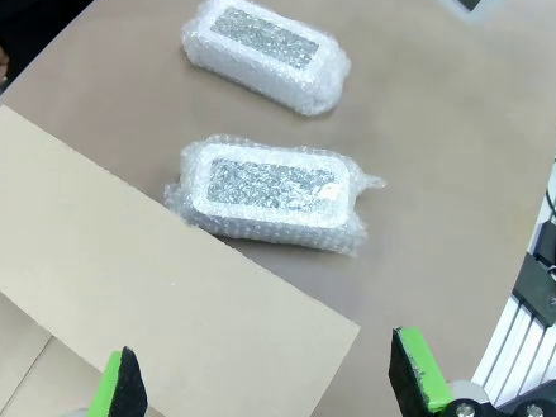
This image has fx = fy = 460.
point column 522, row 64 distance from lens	68.4 centimeters
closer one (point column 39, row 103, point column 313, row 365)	point column 313, row 365
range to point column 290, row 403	30.8 centimeters
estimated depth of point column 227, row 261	33.8 centimeters
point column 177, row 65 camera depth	53.4 centimeters
